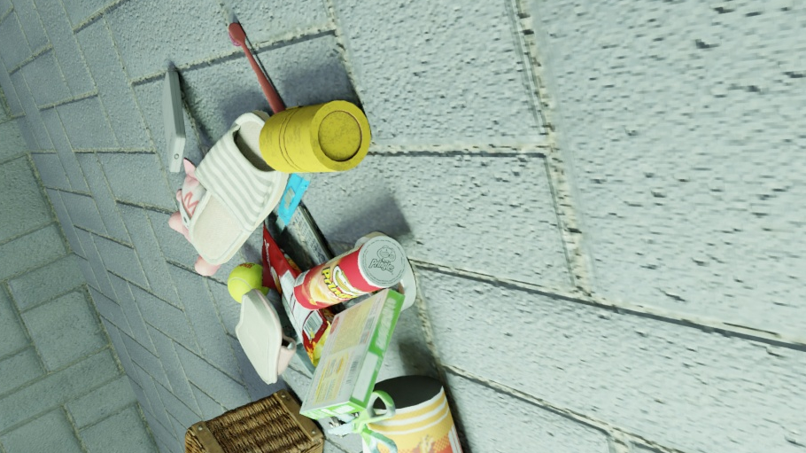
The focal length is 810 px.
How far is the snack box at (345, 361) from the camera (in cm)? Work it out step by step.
Edge pixels: (377, 292), (332, 416)
Actual size across the view ≈ 14.8 cm
Size in pixels = √((377 - 332)² + (416 - 292)²) = 132 px
Distance = focal length · actual size / size in pixels = 810 · 14.8 / 132 = 90.8 cm
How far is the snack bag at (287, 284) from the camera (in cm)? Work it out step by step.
Edge pixels: (265, 223), (314, 368)
Actual size across the view ≈ 20.8 cm
Size in pixels = √((314 - 265)² + (368 - 223)²) = 153 px
Distance = focal length · actual size / size in pixels = 810 · 20.8 / 153 = 110.1 cm
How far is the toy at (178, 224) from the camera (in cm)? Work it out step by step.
Edge pixels: (183, 159), (212, 276)
Actual size across the view ≈ 18.5 cm
Size in pixels = √((212 - 183)² + (276 - 159)²) = 121 px
Distance = focal length · actual size / size in pixels = 810 · 18.5 / 121 = 123.8 cm
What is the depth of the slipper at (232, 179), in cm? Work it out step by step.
Edge pixels: (260, 112), (211, 264)
Actual size across the view ≈ 21.2 cm
Size in pixels = √((260 - 211)² + (264 - 112)²) = 160 px
Distance = focal length · actual size / size in pixels = 810 · 21.2 / 160 = 107.3 cm
